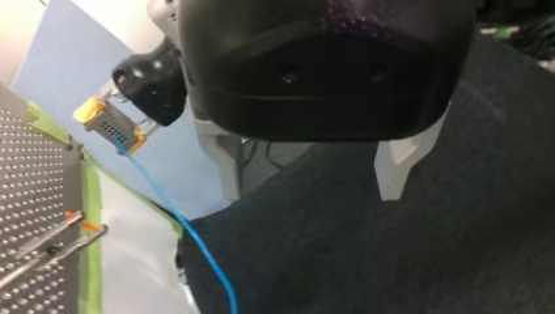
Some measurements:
Question: How do the spot at pixel column 153, row 213 and the spot at pixel column 249, row 158 compare, which is closer to the camera?
Answer: The spot at pixel column 153, row 213

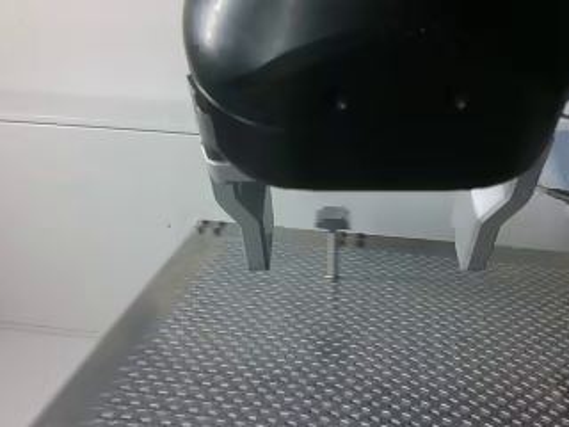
Question: How do the spot at pixel column 38, row 290 and the spot at pixel column 194, row 233 compare, which is closer to the camera?
Answer: The spot at pixel column 194, row 233

